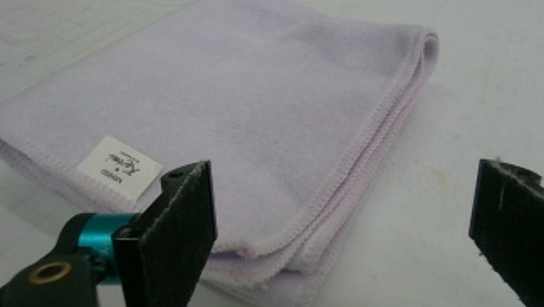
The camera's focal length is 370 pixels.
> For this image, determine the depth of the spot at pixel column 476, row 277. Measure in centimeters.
Around 14.5 cm.
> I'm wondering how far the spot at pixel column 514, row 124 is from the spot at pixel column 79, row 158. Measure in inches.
Looks like 9.0 in.
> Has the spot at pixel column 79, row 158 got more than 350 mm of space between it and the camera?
No.
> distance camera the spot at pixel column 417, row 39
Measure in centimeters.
The camera is 18.8 cm from the spot at pixel column 417, row 39.
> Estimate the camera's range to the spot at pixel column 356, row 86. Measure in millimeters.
187 mm from the camera.
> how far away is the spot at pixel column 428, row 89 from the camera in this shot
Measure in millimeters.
The spot at pixel column 428, row 89 sits about 235 mm away.
